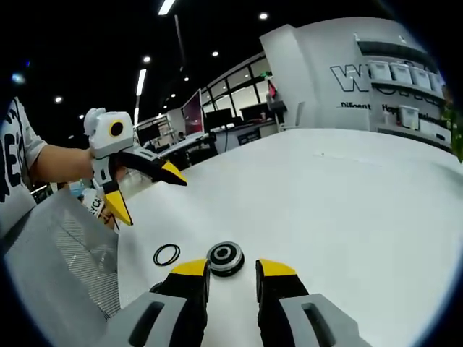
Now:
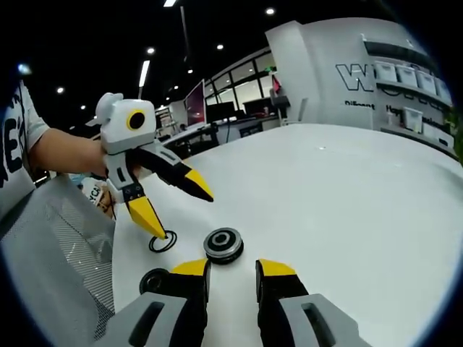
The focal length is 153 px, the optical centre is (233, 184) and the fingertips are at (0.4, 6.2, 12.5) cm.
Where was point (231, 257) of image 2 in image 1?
[232, 270]
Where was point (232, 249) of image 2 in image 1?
[233, 262]
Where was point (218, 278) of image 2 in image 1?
[220, 288]
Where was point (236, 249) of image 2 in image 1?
[237, 262]
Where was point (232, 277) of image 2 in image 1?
[233, 287]
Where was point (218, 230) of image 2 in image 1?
[219, 245]
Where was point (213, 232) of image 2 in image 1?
[215, 246]
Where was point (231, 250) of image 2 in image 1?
[233, 263]
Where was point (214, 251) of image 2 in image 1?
[216, 264]
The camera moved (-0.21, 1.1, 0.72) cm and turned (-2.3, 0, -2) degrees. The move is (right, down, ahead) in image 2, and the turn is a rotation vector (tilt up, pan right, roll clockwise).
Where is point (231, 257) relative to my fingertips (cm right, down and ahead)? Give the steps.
In image 1: (232, 270)
Lens distortion: too large to triangulate
Depth by eye ~ 14.1 cm
Right of the camera ~ -0.2 cm
Down from the camera ~ 7.4 cm
From the fingertips = (right, down, depth) - fingertips = (-0.2, 7.4, 14.1) - (0.4, 6.2, 12.5) = (-0.6, 1.2, 1.6) cm
Between the fingers? no
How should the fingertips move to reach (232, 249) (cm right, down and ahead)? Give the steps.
In image 1: (233, 262)
Lens distortion: small
Corrected for the turn = (233, 262) rotated by (2.3, 0, 2) degrees = (230, 254)
Shift in y = 254 - 249 = 5 px, too small to triangulate
Depth by eye ~ 14.4 cm
Right of the camera ~ 0.0 cm
Down from the camera ~ 6.5 cm
From the fingertips = (right, down, depth) - fingertips = (0.0, 6.5, 14.4) - (0.4, 6.2, 12.5) = (-0.4, 0.3, 1.9) cm
Between the fingers? no
